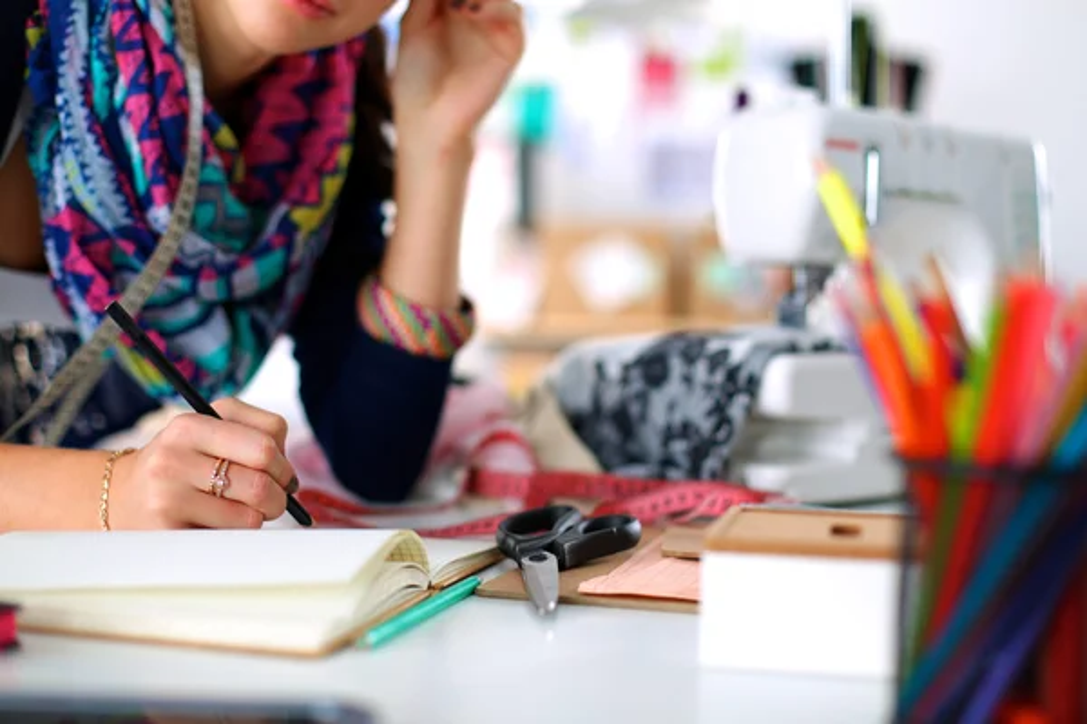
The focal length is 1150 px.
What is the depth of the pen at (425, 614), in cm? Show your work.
Edge pixels: (358, 647), (480, 579)
Actual size across the line of sight ≈ 7.3 cm
Size in the image = √((480 - 358)² + (647 - 579)²) = 140 px
Depth = focal length × actual size / size in the image = 1150 × 7.3 / 140 = 60.0 cm
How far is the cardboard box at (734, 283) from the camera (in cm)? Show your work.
Edge pixels: (681, 276), (791, 276)
Actual size across the line of sight ≈ 32.3 cm
Size in the image = 791 - 681 = 110 px
Depth = focal length × actual size / size in the image = 1150 × 32.3 / 110 = 337.7 cm
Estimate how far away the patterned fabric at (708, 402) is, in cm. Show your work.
Edge pixels: (556, 363), (842, 348)
Actual size across the line of sight ≈ 29.2 cm
Size in the image = √((842 - 556)² + (363 - 348)²) = 286 px
Depth = focal length × actual size / size in the image = 1150 × 29.2 / 286 = 117.4 cm
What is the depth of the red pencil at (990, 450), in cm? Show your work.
Edge pixels: (1019, 276), (937, 629)
Actual size across the line of sight ≈ 10.9 cm
Size in the image = √((1019 - 937)² + (629 - 276)²) = 362 px
Depth = focal length × actual size / size in the image = 1150 × 10.9 / 362 = 34.6 cm
